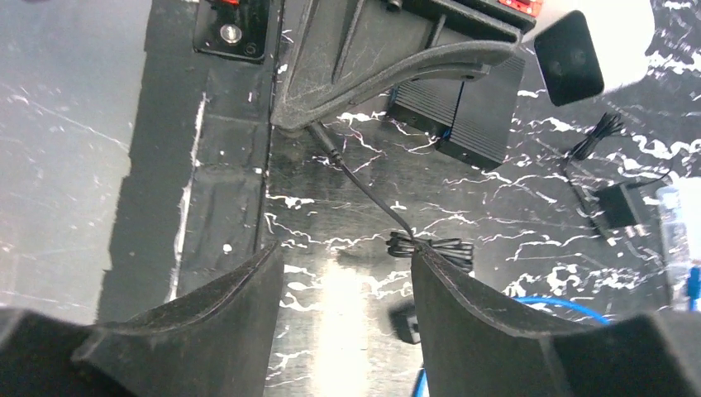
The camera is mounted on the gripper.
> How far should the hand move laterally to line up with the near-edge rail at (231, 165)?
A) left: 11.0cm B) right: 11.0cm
A
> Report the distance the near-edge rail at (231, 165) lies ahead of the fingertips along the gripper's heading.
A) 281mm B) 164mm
B
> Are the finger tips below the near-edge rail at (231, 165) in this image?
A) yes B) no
A
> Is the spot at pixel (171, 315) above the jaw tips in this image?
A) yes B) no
B
